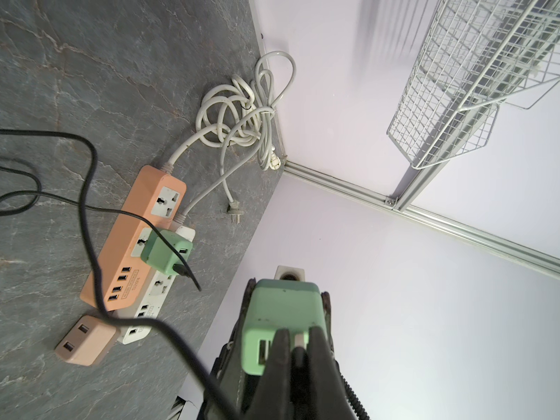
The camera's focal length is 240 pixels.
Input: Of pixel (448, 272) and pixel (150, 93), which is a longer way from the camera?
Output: pixel (448, 272)
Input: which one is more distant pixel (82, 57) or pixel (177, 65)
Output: pixel (177, 65)
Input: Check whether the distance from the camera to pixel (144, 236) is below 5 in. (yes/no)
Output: no
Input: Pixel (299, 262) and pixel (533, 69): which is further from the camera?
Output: pixel (299, 262)
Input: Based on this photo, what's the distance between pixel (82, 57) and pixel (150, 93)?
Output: 2.7 in
